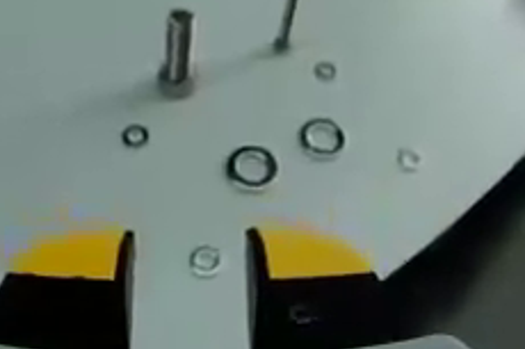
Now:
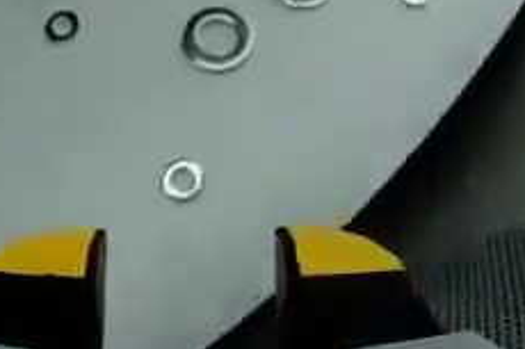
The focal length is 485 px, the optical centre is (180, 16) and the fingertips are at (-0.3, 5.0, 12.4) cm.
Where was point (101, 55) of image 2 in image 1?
[161, 164]
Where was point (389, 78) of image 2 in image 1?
[379, 219]
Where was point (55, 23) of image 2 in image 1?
[130, 133]
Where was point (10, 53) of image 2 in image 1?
[80, 149]
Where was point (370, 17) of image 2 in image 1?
[373, 172]
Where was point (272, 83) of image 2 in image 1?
[289, 206]
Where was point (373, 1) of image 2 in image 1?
[377, 161]
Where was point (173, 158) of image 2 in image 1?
[203, 245]
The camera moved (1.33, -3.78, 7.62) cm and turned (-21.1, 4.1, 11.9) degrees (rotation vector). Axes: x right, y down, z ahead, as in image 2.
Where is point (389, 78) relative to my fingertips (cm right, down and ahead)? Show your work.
Match in image 1: (379, 219)
Lens distortion: too large to triangulate
Depth by eye ≈ 23.9 cm
Right of the camera ≈ 11.0 cm
Down from the camera ≈ 3.3 cm
From the fingertips = (right, down, depth) − fingertips = (11.0, 3.3, 23.9) − (-0.3, 5.0, 12.4) = (11.3, -1.7, 11.5) cm
Between the fingers? no
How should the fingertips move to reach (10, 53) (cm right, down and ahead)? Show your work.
Match in image 1: (80, 149)
Lens distortion: too large to triangulate
Depth by eye ≈ 25.2 cm
Right of the camera ≈ -9.3 cm
Down from the camera ≈ 2.0 cm
From the fingertips = (right, down, depth) − fingertips = (-9.3, 2.0, 25.2) − (-0.3, 5.0, 12.4) = (-9.0, -3.0, 12.8) cm
Between the fingers? no
